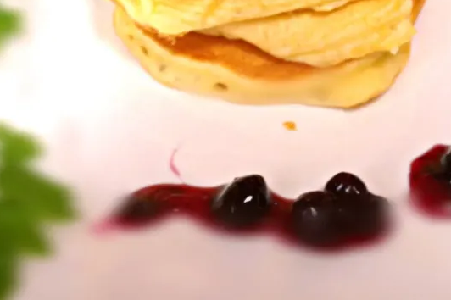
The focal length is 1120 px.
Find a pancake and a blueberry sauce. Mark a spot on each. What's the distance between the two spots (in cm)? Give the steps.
Pancake: at (243, 1), depth ~ 31.8 cm
Blueberry sauce: at (266, 210), depth ~ 28.8 cm
Offset in the image plane ~ 5.4 cm
Depth offset = 31.8 - 28.8 = 3.0 cm
Distance = sqrt(offset in the image plane**2 + depth offset**2) = sqrt(5.4**2 + 3.0**2) = 6.2 cm
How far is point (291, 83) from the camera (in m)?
0.33
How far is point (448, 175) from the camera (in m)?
0.30
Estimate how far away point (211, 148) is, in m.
0.32
